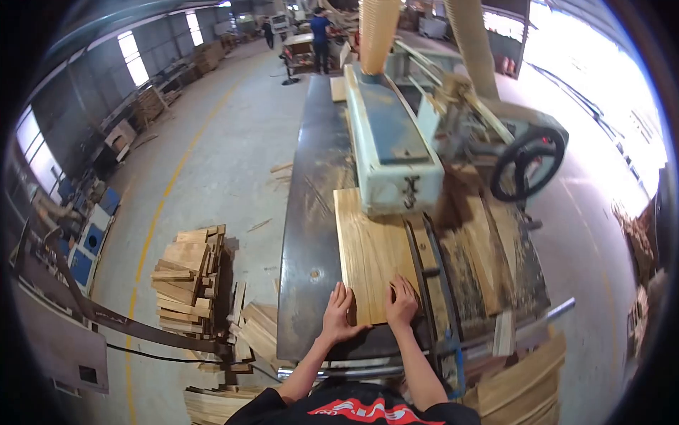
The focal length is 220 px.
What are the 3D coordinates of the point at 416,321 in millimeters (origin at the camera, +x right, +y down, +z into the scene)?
(225, 316, 553)

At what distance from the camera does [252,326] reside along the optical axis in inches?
48.72

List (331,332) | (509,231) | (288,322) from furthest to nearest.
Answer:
(509,231) > (288,322) > (331,332)

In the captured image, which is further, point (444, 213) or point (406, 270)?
point (444, 213)

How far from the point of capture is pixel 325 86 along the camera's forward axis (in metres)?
1.477

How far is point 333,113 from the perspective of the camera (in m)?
1.238

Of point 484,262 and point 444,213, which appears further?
point 444,213

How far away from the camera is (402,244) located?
2.253 ft

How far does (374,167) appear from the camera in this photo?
24.02 inches

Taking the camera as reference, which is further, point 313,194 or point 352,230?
point 313,194

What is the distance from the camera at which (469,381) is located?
526 mm

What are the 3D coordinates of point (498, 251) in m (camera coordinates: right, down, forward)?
(0.548, 0.132, 0.602)

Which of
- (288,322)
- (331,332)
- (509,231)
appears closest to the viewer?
(331,332)

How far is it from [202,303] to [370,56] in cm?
157.1

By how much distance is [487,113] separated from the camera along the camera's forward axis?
0.404m

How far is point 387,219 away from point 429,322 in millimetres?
373

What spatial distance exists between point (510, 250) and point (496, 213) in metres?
0.173

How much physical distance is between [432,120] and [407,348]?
655 mm

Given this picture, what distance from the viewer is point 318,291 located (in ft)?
2.095

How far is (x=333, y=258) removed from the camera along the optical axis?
0.701 meters

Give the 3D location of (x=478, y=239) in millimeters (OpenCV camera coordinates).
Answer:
(487, 93, 654)

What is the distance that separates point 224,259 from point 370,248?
1353 mm

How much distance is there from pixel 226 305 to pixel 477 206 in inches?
66.42
